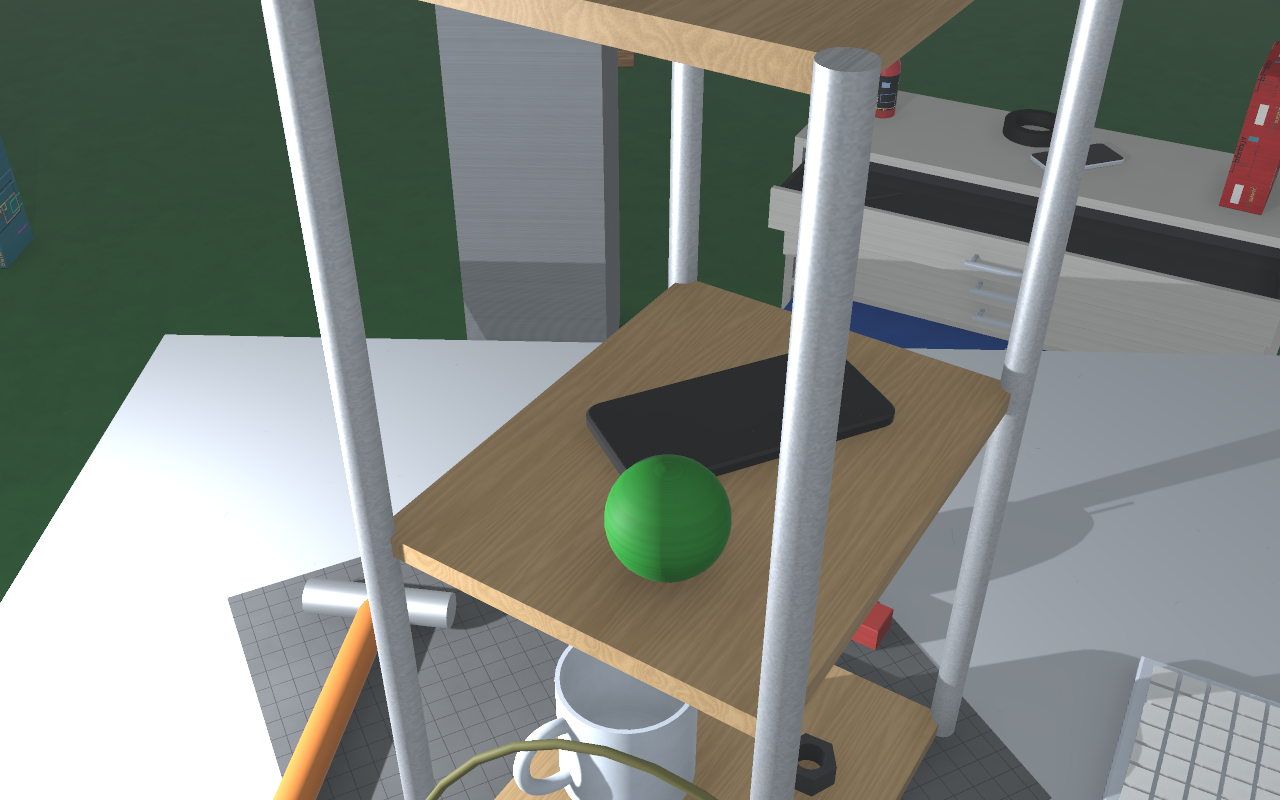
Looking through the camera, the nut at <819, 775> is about 0.792 m away.
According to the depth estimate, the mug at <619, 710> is 0.849 m from the camera.
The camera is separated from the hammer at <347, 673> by 0.864 m.
